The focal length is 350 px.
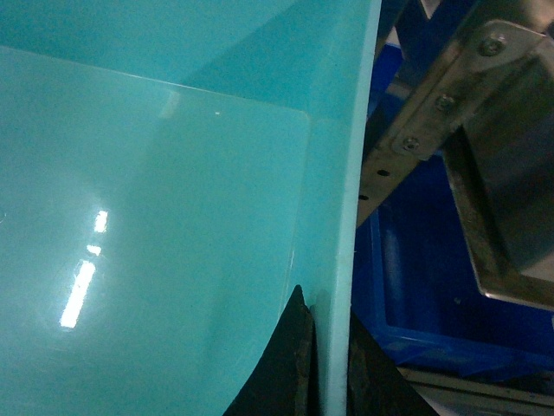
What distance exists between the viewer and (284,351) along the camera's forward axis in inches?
2.83

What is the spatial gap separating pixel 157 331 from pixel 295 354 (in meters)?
0.11

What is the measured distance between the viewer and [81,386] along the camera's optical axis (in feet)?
0.49

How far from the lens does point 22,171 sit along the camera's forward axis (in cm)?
18.2

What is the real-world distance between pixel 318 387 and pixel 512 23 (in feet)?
0.82

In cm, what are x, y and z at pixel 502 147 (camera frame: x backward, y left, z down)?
(-24.3, -15.7, -4.7)

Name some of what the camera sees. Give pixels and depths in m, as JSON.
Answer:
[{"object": "bin", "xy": [156, 217], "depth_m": 0.182}, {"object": "steel bracket", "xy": [434, 113], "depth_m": 0.280}]

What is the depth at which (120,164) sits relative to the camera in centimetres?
19.0

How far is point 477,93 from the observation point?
0.26 m

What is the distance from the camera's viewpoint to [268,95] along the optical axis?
207 mm

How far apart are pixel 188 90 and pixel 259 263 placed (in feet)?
0.37

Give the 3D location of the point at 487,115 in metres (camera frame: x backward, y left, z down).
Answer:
(-0.264, -0.158, -0.075)

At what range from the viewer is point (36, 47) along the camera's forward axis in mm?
204

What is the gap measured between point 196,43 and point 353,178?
146mm

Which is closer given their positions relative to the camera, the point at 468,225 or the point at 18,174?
the point at 18,174

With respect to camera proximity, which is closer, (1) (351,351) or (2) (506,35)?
(1) (351,351)

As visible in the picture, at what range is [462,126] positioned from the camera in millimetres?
291

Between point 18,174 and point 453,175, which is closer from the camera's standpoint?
point 18,174
